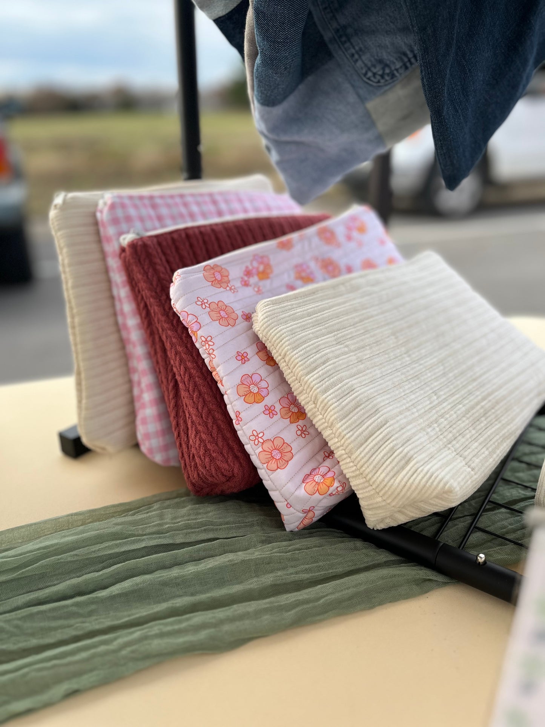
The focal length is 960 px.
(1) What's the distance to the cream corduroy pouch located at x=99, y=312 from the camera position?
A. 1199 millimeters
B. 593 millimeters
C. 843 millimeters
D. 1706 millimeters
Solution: B
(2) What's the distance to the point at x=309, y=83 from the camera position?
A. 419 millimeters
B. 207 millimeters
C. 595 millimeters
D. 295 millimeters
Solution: C
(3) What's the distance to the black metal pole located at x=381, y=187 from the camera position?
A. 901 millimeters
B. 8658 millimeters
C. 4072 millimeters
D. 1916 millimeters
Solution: A
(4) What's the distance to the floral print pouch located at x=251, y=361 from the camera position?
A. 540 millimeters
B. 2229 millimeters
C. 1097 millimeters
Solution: A
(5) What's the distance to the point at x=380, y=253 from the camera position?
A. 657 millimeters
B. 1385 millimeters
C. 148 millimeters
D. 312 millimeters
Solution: A
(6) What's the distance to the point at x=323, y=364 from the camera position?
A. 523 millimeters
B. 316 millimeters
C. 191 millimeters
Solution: A
